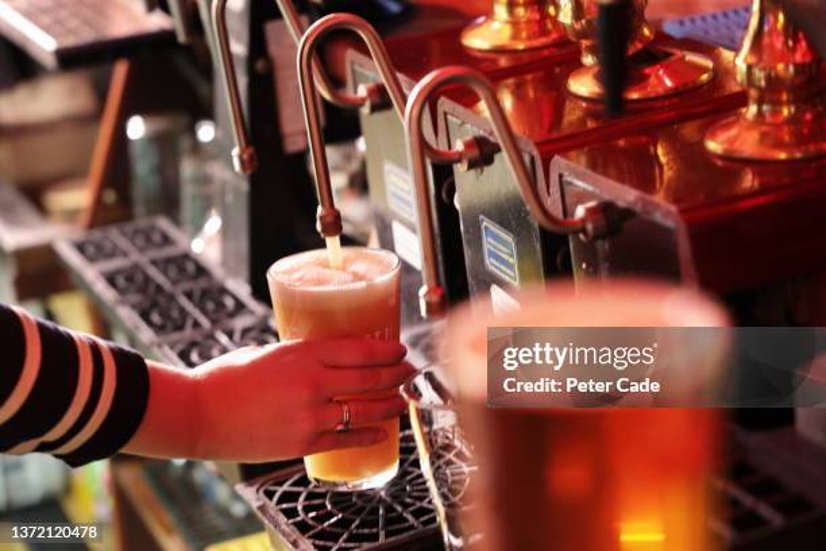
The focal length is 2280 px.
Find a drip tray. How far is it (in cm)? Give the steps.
Pixel: (163, 293)
Edge pixels: (64, 239), (271, 342)
Apparent size = √((271 - 64)² + (342 - 239)²) = 231 px
Actual size ≈ 19.9 cm
Depth = focal length × actual size / apparent size = 2280 × 19.9 / 231 = 196.4 cm
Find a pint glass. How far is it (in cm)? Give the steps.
Pixel: (343, 318)
Edge pixels: (324, 250), (362, 488)
Apparent size = √((362 - 324)² + (488 - 250)²) = 241 px
Actual size ≈ 15.3 cm
Depth = focal length × actual size / apparent size = 2280 × 15.3 / 241 = 144.7 cm
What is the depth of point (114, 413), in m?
1.409
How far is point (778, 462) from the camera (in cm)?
134.6
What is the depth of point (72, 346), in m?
1.399
